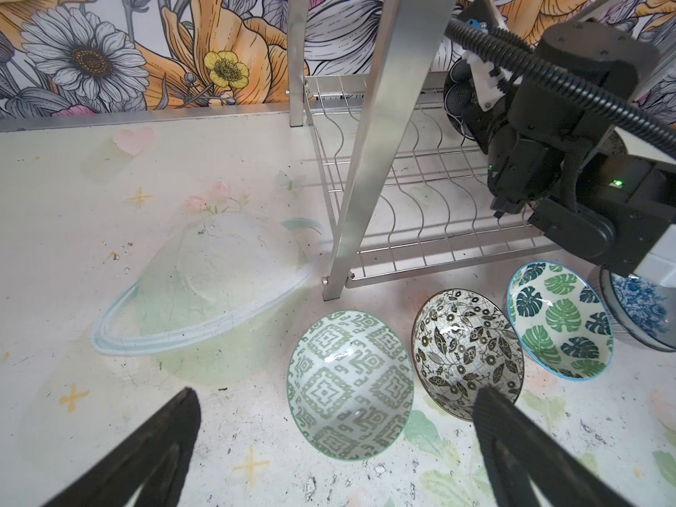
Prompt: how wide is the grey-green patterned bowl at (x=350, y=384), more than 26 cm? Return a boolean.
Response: False

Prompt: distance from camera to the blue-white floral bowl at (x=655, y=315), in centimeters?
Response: 34.9 cm.

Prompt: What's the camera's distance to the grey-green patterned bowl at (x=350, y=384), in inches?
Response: 12.1 in.

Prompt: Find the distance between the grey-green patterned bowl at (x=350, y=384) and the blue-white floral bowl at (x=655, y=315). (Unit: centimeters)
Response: 38.2 cm.

